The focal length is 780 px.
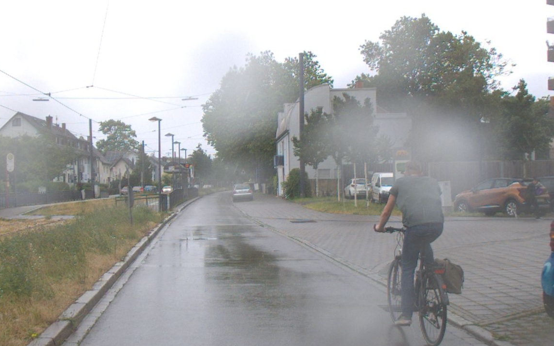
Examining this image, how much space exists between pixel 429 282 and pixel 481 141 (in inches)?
2125

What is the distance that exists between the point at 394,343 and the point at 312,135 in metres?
51.5

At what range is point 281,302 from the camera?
10.00 meters

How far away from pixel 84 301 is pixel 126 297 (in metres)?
1.26

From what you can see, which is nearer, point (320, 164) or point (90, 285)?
point (90, 285)

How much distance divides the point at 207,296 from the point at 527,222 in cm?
494

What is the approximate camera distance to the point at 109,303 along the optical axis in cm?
987

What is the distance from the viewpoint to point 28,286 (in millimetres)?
8995

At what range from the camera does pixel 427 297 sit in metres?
7.30

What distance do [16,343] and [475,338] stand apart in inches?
163

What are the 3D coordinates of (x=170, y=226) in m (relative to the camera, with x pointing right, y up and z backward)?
(-3.89, -1.85, -28.25)

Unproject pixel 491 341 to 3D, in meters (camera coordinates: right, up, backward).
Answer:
(2.11, -1.59, -7.85)

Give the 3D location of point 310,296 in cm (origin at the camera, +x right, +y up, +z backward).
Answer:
(45, -162, -1072)

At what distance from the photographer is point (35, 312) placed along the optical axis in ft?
26.2

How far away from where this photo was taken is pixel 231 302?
10.2 metres

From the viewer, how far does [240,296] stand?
34.8 feet

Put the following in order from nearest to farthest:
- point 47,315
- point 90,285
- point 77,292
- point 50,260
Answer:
point 47,315, point 77,292, point 90,285, point 50,260

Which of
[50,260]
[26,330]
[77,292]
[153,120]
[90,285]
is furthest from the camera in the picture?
[153,120]

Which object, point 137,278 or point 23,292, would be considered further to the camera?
point 137,278

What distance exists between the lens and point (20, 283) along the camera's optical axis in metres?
8.99

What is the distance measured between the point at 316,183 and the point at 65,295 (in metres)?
50.2

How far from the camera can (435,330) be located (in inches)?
289
